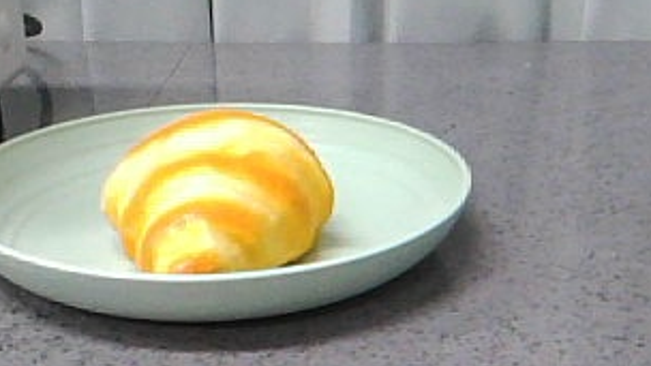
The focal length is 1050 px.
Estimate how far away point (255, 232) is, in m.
0.348
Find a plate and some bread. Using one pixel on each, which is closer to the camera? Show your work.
Plate: at (24, 204), depth ≈ 42.0 cm
Bread: at (219, 193), depth ≈ 34.9 cm
Comparison: 34.9 < 42.0
Answer: bread
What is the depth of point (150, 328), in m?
0.350
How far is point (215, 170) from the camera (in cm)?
35.6
